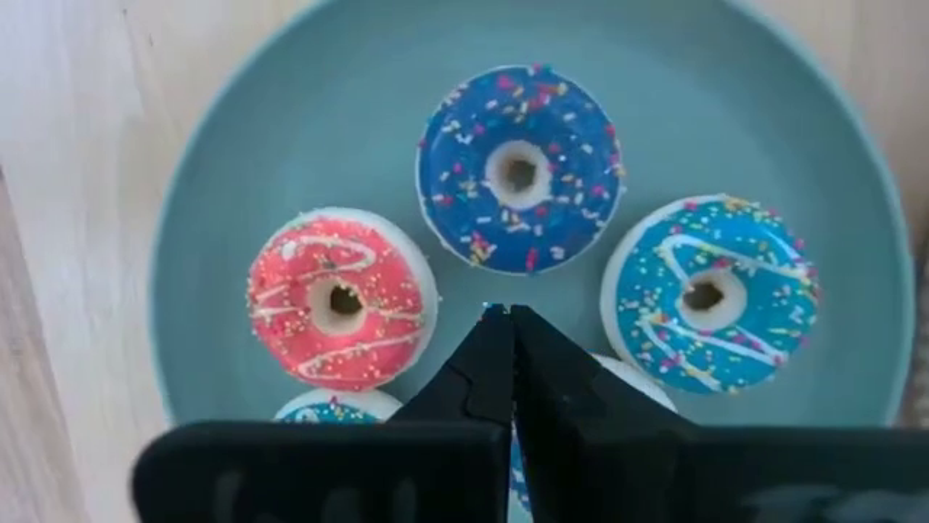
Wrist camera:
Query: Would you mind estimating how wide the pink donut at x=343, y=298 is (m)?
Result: About 0.044m, judging by the image.
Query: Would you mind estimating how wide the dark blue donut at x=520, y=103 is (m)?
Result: About 0.044m, judging by the image.
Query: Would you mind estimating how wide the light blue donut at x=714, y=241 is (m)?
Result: About 0.046m, judging by the image.
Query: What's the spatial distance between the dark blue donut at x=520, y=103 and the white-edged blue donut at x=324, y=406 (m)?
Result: Straight line: 0.087m.
